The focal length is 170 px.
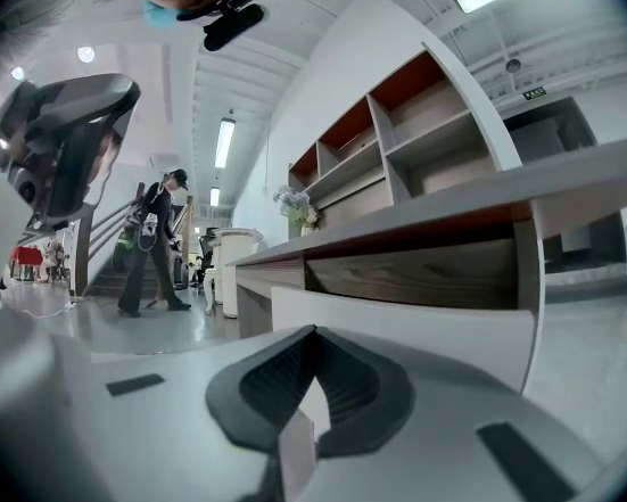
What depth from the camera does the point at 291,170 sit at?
91.1 cm

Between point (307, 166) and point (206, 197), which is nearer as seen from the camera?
point (307, 166)

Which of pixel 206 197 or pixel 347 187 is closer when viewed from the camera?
pixel 347 187

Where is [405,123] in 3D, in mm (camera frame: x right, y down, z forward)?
(304, -428, 450)

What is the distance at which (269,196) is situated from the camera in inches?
67.05

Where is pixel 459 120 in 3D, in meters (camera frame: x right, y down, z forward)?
(0.302, -0.275, 0.236)

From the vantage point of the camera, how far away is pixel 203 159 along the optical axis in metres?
2.667

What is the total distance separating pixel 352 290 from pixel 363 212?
533 millimetres

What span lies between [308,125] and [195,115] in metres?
2.014

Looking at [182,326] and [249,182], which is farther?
[249,182]

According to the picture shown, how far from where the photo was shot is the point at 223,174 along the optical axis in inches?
126.11

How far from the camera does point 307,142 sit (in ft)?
3.482

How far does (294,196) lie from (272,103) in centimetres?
211.8

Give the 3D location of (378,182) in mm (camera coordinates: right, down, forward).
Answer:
(230, -245, 565)

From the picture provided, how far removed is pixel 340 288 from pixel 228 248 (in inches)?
55.93

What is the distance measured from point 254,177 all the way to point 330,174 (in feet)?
7.061

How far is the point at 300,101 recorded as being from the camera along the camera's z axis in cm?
119.9

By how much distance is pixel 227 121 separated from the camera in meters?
1.674

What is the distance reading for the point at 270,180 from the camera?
171.6 cm

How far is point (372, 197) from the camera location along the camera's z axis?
1.942 ft

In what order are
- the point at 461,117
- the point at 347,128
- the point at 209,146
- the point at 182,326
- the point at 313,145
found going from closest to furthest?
the point at 461,117, the point at 347,128, the point at 313,145, the point at 182,326, the point at 209,146

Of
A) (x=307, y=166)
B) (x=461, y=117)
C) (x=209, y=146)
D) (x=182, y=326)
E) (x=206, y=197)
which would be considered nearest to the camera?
(x=461, y=117)

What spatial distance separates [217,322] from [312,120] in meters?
1.671
